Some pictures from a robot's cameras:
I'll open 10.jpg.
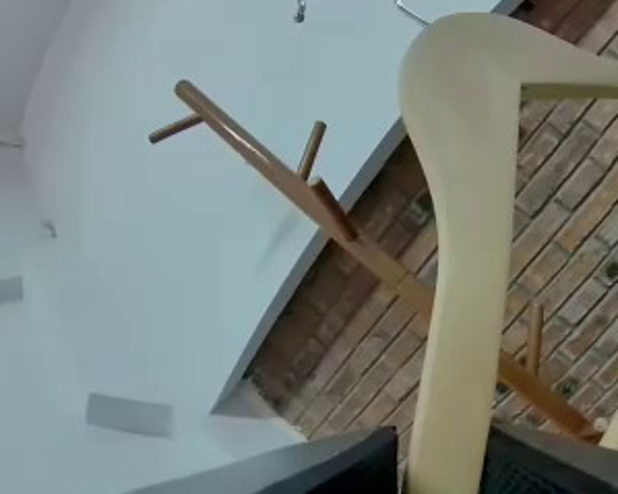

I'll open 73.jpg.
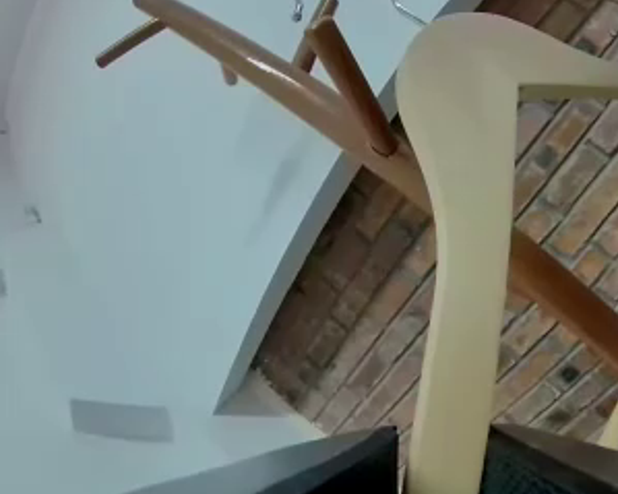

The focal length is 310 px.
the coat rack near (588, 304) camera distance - 141 millimetres
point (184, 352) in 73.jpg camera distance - 665 millimetres
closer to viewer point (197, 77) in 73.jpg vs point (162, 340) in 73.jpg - point (197, 77) in 73.jpg
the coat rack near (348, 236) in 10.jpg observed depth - 364 millimetres
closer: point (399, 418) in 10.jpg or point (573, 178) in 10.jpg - point (573, 178) in 10.jpg
